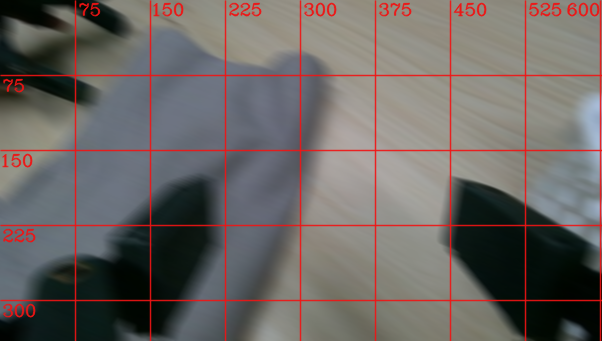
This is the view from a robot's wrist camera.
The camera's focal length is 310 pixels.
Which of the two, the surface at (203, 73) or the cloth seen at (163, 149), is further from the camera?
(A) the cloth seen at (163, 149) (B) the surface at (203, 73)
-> (B) the surface at (203, 73)
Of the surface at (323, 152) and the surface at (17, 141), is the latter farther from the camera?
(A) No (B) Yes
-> (B) Yes
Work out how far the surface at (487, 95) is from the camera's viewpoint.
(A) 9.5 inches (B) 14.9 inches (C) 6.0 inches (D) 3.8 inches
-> (A) 9.5 inches
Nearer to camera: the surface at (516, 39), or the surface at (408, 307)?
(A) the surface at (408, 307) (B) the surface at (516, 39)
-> (A) the surface at (408, 307)
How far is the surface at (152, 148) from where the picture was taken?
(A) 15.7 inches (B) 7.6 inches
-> (B) 7.6 inches
